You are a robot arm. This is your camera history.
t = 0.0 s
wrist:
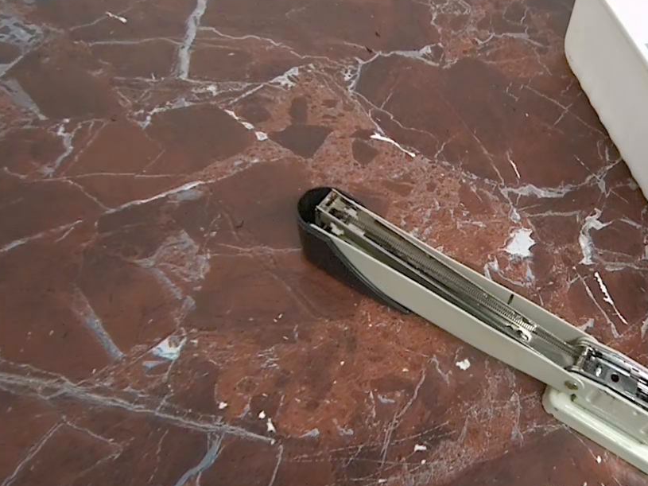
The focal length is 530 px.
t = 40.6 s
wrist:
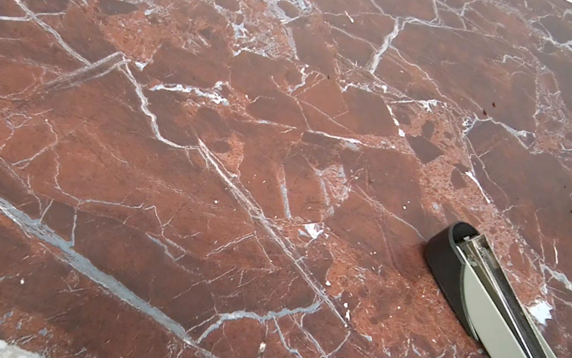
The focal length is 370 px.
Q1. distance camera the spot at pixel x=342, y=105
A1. About 12.5 inches.

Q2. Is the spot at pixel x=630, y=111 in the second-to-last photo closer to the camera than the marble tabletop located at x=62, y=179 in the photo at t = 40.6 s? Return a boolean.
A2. False

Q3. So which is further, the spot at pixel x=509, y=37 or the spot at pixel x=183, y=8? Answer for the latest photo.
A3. The spot at pixel x=509, y=37.

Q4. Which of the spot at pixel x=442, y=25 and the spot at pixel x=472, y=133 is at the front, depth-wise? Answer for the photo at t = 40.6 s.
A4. The spot at pixel x=472, y=133.

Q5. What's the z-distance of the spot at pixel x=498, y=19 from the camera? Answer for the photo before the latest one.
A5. About 15.5 inches.

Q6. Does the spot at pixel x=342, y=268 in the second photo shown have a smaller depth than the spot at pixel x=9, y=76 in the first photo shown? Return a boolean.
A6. True

